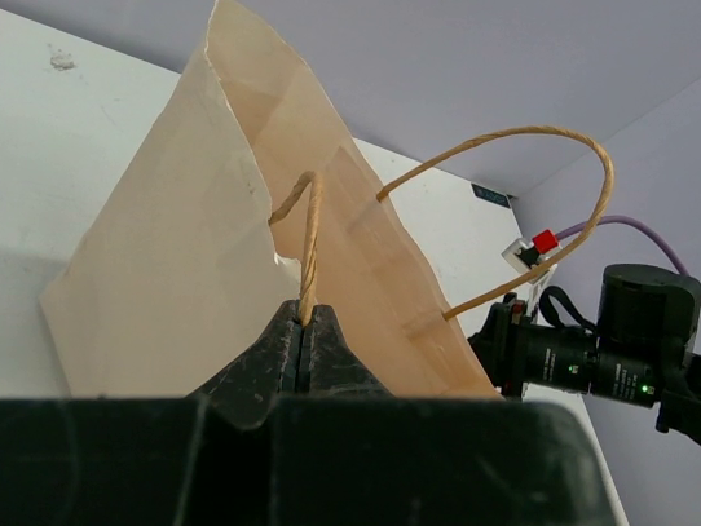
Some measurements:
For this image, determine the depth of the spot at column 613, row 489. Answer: ~84.7 centimeters
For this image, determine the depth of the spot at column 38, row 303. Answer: ~43.2 centimeters
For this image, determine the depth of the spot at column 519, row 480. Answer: ~3.2 centimeters
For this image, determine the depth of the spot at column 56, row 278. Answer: ~41.4 centimeters
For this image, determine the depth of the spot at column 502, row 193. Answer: ~106.1 centimeters
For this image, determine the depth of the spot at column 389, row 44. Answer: ~69.2 centimeters
